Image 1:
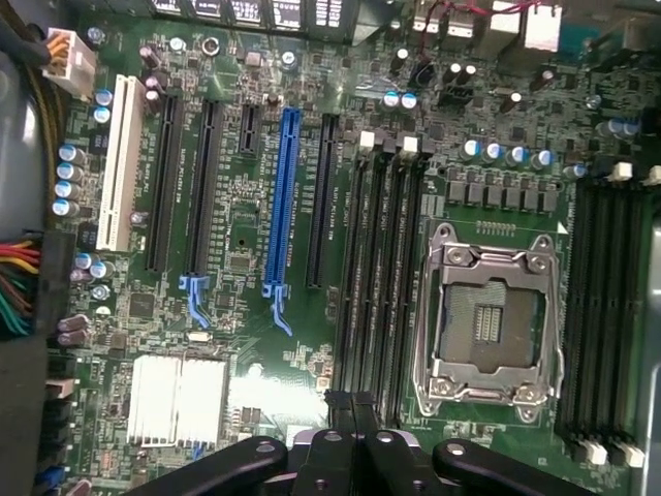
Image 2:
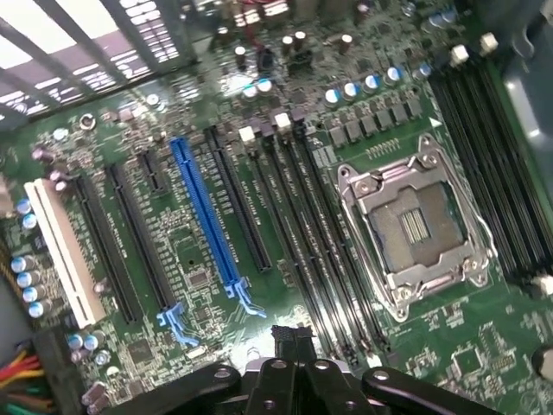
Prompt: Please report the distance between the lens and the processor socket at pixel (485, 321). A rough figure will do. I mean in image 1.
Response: It's 22 centimeters away.

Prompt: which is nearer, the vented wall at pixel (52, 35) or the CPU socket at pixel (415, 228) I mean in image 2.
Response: The vented wall is nearer the lens.

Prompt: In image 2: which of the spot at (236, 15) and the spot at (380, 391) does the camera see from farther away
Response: The spot at (236, 15), it's more distant.

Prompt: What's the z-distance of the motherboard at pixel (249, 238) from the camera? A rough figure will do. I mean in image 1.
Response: Looks like 21 centimeters.

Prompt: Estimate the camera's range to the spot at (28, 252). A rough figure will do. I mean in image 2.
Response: It's 20 centimeters away.

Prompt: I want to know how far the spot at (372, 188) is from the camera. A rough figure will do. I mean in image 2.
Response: It's 21 centimeters away.

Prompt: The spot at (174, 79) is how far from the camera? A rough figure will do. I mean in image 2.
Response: I'd estimate 21 centimeters.

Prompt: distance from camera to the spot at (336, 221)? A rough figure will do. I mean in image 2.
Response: Close to 21 centimeters.

